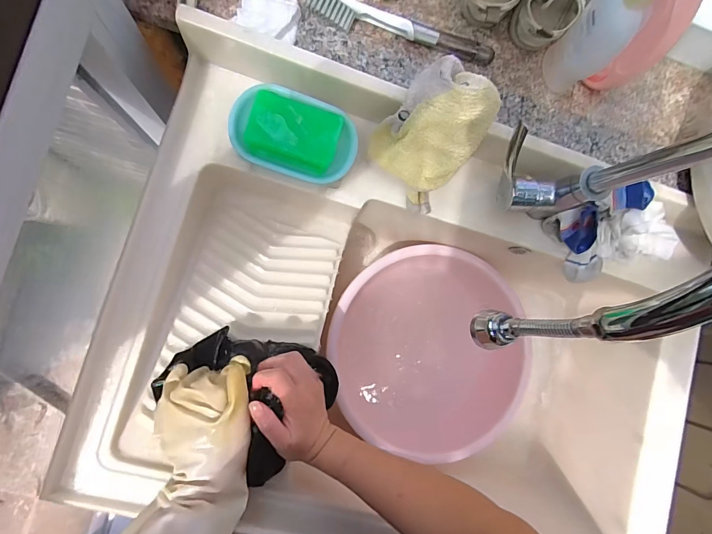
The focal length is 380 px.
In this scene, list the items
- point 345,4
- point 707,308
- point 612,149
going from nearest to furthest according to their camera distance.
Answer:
point 707,308 < point 345,4 < point 612,149

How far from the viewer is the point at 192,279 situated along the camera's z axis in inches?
19.92

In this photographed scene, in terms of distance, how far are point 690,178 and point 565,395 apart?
1.365 ft

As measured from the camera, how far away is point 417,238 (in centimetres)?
64.5

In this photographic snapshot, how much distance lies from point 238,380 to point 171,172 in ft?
0.85

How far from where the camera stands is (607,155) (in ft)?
1.69

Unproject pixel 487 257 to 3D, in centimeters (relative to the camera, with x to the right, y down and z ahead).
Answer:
(25.0, -1.8, 72.7)

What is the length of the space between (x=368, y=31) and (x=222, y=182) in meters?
0.28

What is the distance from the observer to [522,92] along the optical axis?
52.0 centimetres

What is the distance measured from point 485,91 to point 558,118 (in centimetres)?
16.1

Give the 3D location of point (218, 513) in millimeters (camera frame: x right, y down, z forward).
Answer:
(-135, 243, 377)

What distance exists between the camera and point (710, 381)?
2.002ft

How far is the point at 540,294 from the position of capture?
730 millimetres

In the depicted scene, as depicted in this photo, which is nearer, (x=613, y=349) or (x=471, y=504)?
(x=471, y=504)

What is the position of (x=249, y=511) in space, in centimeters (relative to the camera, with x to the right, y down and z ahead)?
(-12.4, 28.7, 44.9)

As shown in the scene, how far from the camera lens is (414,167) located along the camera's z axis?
461mm

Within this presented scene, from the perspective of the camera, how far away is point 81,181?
136.2cm

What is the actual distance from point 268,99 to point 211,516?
441 mm

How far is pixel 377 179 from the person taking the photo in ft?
1.64

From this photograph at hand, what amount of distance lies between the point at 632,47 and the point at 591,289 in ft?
1.34

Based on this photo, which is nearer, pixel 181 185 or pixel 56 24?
pixel 56 24

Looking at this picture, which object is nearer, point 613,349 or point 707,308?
point 707,308

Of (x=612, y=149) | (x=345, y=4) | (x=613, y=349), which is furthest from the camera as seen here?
(x=613, y=349)
